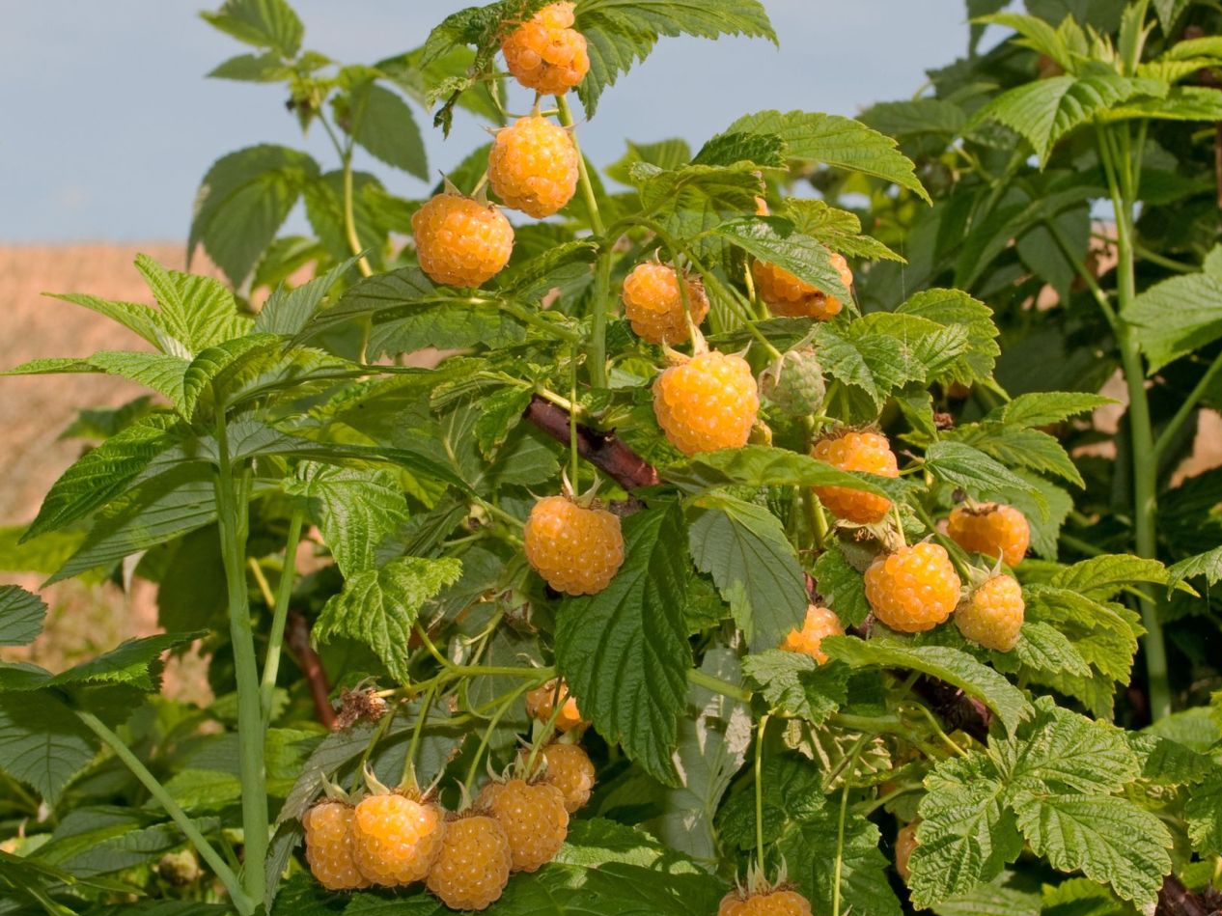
What's the as-the-crow-flies distance from the leaf stem seen at (246, 674) to the golden raspberry seen at (707, 402), in cm? A rough figure will do. approximately 14 centimetres
Measure the width of the golden raspberry seen at (707, 402) from the image. Measure in cm. A rough figure will do. approximately 2 centimetres
Jaw opening for the green leaf seen at (633, 645), in cm? A rough figure will do. approximately 3 centimetres
Give me the depth of the green leaf seen at (633, 645). Measure in cm. A rough figure will do. approximately 43 centimetres
Which one is more in the foreground, the leaf stem seen at (246, 674) or the golden raspberry seen at (707, 402)? the golden raspberry
